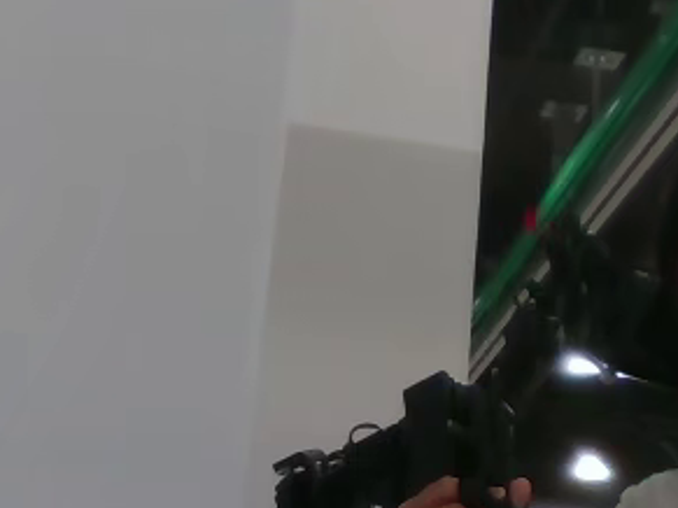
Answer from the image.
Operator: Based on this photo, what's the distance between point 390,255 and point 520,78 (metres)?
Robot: 4.184 m
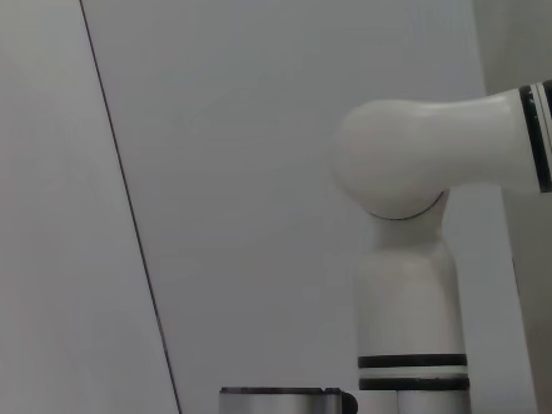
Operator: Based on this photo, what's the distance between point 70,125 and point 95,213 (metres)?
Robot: 0.093 m
